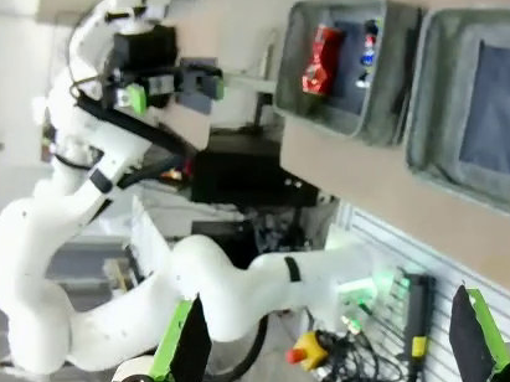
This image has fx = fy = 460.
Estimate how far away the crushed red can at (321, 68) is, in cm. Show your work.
True span ≈ 12.7 cm
Edges: (314, 93), (333, 28)
Apparent span = √((333 − 314)² + (93 − 28)²) = 68 px
Depth = focal length × true span ÷ apparent span = 460 × 12.7 ÷ 68 = 85.9 cm
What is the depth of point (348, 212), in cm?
104.8
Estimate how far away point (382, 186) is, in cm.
72.8
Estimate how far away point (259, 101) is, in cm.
280.8
